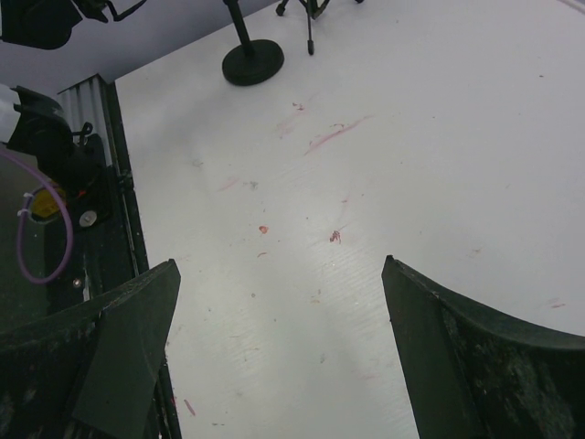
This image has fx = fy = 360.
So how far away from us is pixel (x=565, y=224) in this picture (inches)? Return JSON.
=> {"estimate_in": 14.6}
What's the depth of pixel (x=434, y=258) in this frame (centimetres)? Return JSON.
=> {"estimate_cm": 38.7}
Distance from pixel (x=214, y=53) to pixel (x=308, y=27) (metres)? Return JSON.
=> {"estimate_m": 0.184}
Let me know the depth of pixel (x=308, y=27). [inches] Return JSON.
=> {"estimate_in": 25.3}
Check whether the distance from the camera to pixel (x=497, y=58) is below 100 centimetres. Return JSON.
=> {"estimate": true}
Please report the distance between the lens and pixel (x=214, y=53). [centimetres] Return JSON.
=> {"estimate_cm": 68.0}
